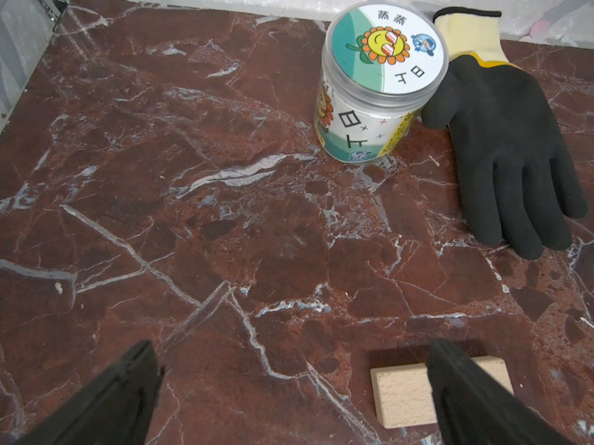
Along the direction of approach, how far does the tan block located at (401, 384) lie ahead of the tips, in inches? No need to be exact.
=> 2
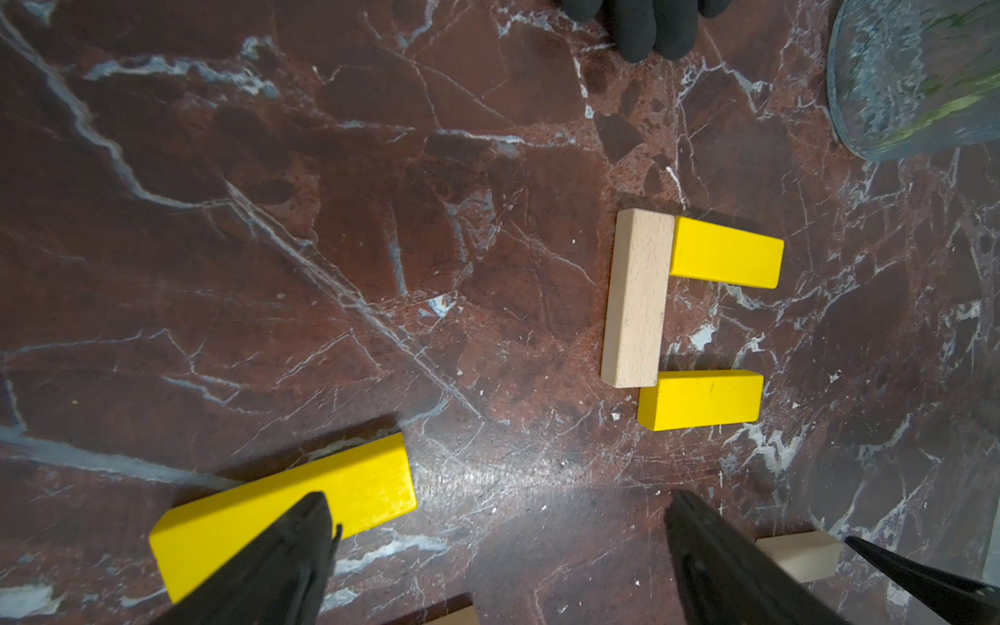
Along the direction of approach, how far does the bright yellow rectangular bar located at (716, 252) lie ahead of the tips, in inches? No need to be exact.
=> 5
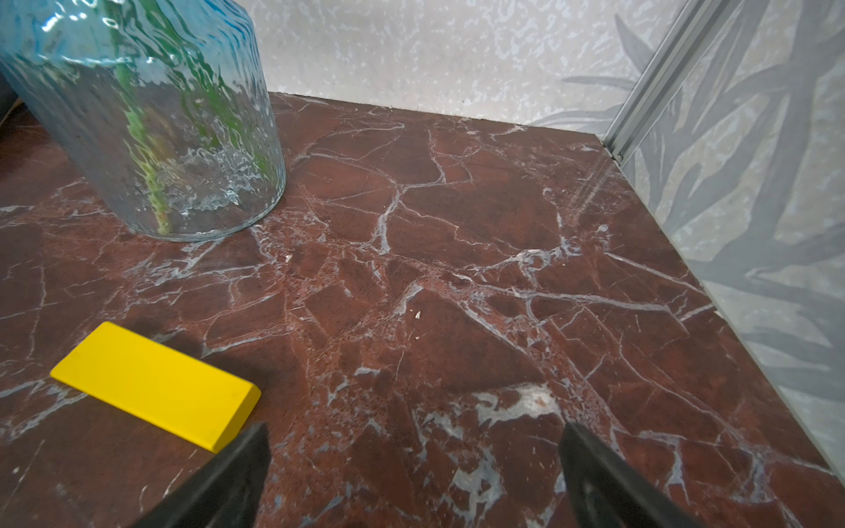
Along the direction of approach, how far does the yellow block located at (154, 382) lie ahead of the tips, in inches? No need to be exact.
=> 2
